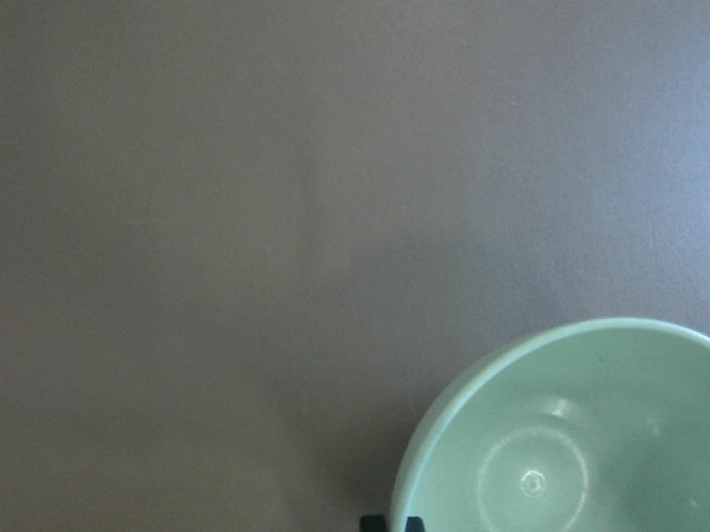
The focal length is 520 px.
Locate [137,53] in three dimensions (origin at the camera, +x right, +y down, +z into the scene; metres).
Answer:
(-0.078, -0.077, 0.183)

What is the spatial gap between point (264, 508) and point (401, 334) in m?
0.082

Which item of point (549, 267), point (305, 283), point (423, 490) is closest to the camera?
point (423, 490)

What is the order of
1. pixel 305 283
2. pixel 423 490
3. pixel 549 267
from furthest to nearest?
pixel 549 267 → pixel 305 283 → pixel 423 490

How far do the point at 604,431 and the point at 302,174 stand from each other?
5.71 inches

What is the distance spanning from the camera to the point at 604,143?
22.6cm

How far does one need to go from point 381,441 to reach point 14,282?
0.464 feet

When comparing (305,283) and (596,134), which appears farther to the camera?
(596,134)

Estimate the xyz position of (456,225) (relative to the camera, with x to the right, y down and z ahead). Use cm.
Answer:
(4.1, -1.8, 20.9)

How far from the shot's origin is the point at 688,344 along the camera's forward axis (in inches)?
6.39

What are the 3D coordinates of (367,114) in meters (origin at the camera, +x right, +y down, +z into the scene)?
(0.005, -0.060, 0.202)

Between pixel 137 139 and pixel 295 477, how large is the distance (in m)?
0.136

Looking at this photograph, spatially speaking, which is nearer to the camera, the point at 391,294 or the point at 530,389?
the point at 530,389

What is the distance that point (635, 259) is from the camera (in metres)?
0.228

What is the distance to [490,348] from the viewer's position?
8.32 inches

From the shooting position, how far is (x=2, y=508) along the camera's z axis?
17.0cm

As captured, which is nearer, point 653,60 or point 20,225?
point 20,225

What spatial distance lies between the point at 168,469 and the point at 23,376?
58 millimetres

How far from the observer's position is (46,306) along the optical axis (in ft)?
0.572

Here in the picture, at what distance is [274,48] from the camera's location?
0.194m

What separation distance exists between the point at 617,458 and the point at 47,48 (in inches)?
9.75

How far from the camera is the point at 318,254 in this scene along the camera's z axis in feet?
0.644

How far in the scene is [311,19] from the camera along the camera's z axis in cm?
19.8
